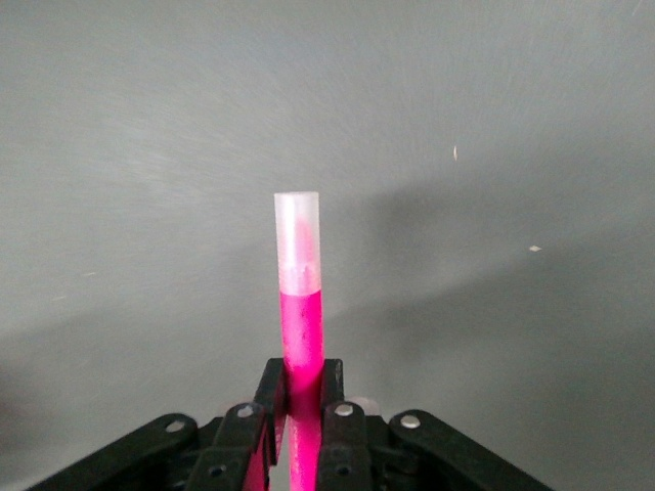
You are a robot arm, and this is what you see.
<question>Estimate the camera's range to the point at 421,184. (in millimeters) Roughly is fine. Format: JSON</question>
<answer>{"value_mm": 223}</answer>
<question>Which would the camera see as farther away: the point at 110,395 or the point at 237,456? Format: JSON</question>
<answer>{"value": "point at 110,395"}</answer>
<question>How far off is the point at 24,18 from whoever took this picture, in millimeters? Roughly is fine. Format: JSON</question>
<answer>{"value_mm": 214}</answer>
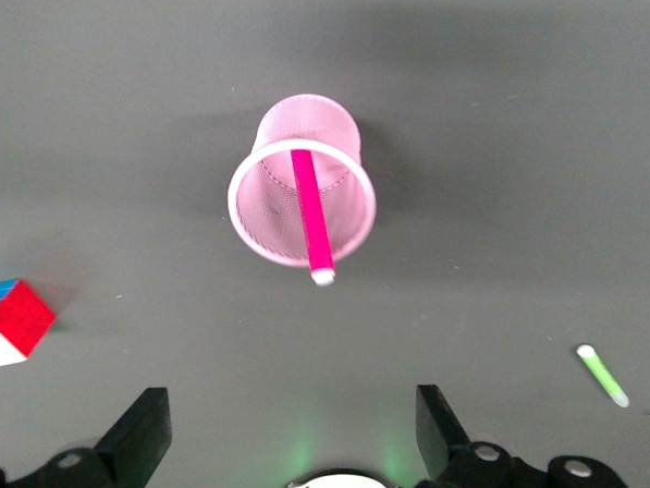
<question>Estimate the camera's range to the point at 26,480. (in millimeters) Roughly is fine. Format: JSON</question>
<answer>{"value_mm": 104}</answer>
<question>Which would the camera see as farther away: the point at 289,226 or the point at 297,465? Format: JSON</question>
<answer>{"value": "point at 297,465"}</answer>
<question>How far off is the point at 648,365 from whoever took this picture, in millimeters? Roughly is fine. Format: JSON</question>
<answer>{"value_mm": 497}</answer>
